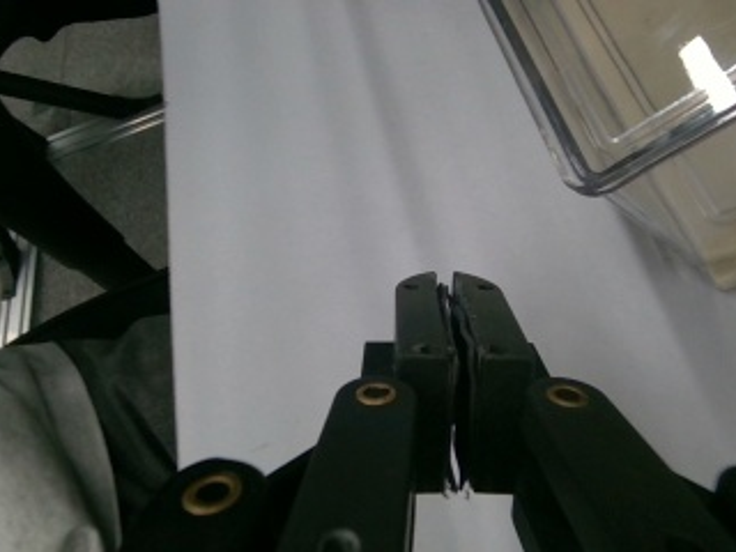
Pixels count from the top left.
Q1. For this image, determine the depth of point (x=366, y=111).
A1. roughly 20.5 centimetres

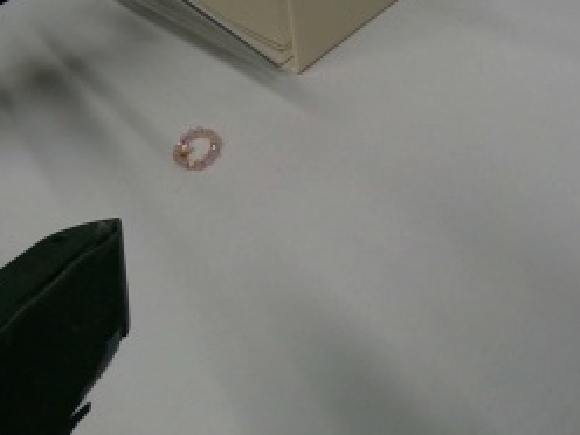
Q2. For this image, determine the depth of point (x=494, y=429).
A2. roughly 13.9 centimetres

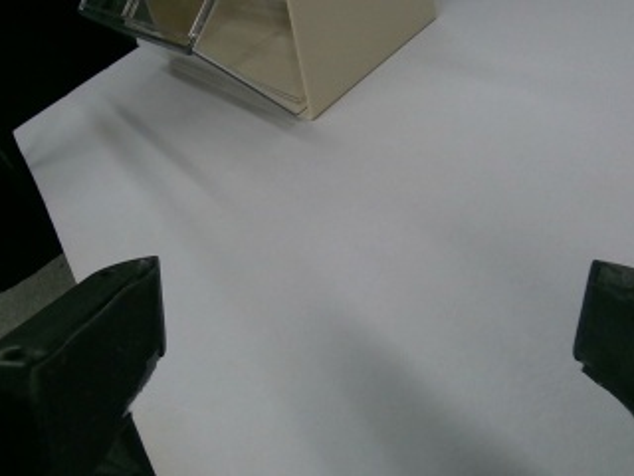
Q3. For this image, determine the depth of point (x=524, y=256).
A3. roughly 17.1 centimetres

